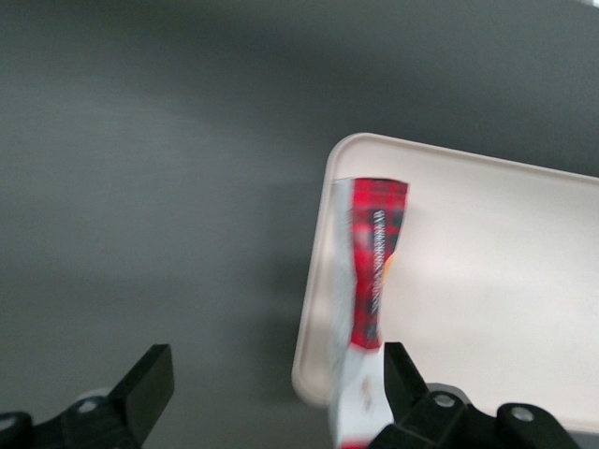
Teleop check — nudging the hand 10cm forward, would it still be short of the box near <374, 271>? no
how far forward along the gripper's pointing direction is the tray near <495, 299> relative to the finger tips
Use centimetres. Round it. around 20cm
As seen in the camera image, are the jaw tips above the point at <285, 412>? yes
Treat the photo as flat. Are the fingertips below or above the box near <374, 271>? below
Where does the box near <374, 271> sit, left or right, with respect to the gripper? right
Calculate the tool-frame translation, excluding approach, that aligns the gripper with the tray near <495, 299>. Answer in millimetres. right 214mm, then down 56mm
